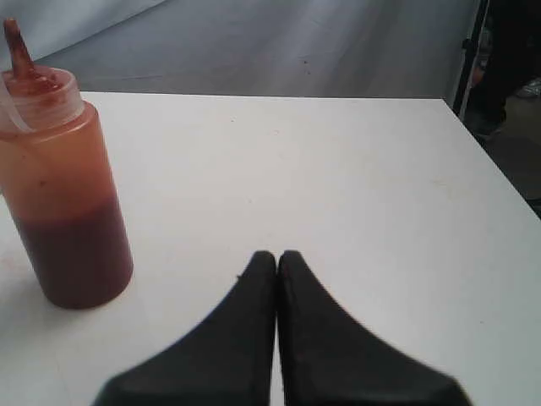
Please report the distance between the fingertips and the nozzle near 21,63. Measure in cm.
~22.4 cm
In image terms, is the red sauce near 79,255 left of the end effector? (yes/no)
Yes
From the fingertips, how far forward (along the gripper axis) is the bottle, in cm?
~15.4 cm
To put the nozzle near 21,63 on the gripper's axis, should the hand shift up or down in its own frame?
Up
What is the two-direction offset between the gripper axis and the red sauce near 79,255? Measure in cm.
14.2 cm left; 8.4 cm down
